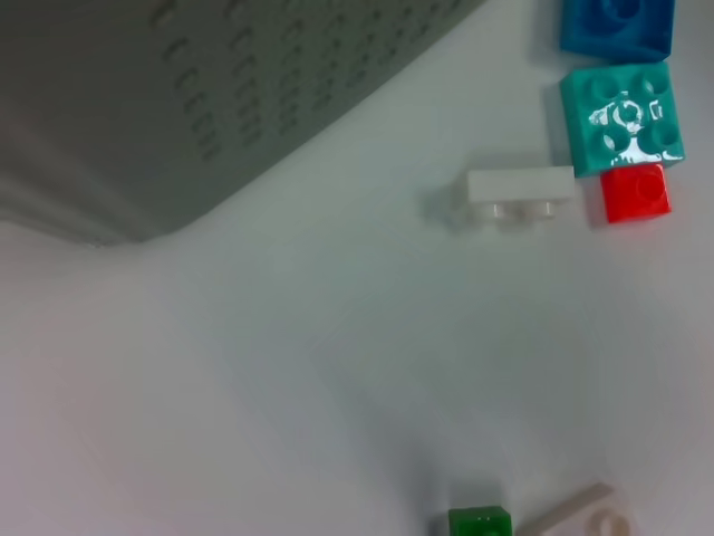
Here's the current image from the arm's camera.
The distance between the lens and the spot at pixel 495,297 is 207 millimeters.
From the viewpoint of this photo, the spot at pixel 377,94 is 209 millimeters away.
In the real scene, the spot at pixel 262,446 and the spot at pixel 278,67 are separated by 112 millimeters, point to point.
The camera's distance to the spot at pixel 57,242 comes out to 195 millimeters.
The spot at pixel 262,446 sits 195 millimeters from the camera.
